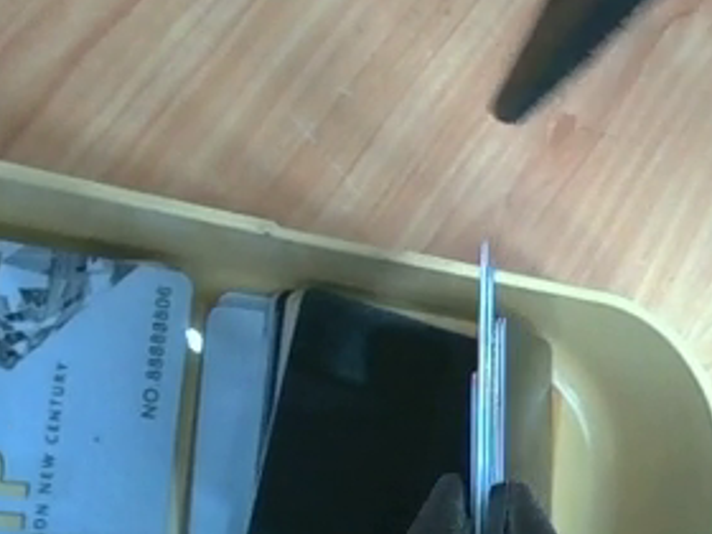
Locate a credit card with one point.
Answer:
(486, 329)

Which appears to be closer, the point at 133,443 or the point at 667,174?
the point at 133,443

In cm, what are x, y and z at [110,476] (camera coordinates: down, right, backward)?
(3.8, -4.4, -20.2)

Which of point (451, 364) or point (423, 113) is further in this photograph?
point (423, 113)

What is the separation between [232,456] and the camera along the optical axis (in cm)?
21.4

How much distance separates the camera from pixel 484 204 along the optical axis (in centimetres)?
26.2

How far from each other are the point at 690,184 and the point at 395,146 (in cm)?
8.7

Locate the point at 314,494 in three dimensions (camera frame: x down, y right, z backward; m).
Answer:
(0.045, -0.008, -0.215)

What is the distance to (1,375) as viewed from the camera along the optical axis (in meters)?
0.198

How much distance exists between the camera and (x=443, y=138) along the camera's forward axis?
260mm

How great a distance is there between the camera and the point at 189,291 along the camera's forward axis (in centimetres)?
21.3

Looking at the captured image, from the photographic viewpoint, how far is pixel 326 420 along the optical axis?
218mm

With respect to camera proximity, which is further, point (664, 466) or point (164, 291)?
point (664, 466)

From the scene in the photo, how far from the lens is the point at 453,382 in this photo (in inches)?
9.02

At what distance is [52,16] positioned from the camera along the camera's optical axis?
22.8cm

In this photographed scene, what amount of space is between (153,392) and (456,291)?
0.200 feet

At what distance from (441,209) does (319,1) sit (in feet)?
0.175
